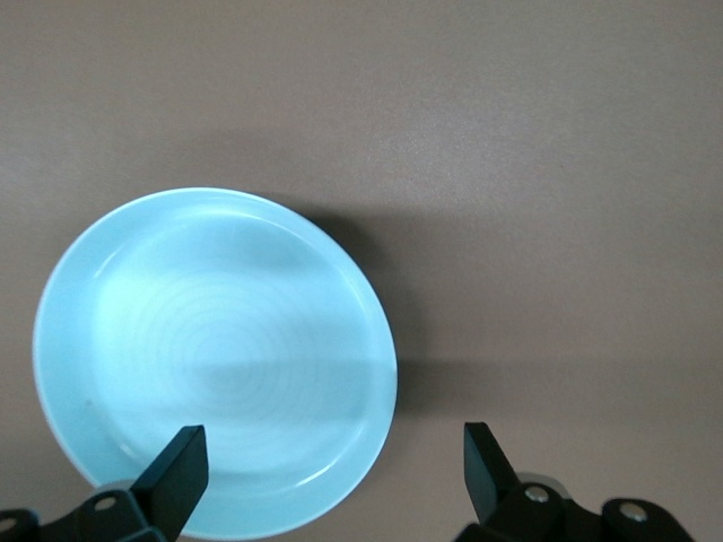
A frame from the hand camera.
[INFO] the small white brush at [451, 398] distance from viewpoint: not in this picture
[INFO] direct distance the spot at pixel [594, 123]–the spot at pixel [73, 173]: 10.4 inches
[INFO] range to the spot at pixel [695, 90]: 8.0 inches
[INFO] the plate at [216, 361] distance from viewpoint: 9.5 inches
